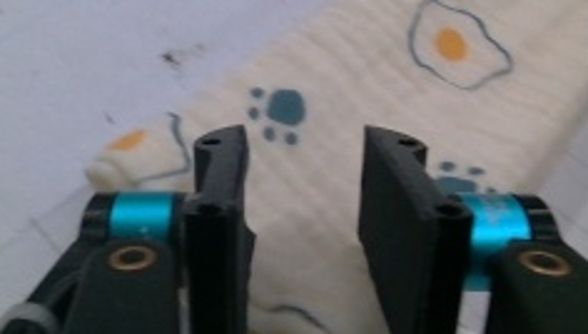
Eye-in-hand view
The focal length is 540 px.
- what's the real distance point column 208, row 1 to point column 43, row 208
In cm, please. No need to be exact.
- ~8 cm
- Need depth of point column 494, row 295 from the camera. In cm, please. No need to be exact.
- ~7 cm
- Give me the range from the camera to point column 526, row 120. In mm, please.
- ~135 mm
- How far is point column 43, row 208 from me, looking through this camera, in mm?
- ~128 mm
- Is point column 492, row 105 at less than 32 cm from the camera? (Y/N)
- Y
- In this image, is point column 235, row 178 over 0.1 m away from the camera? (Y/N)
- N
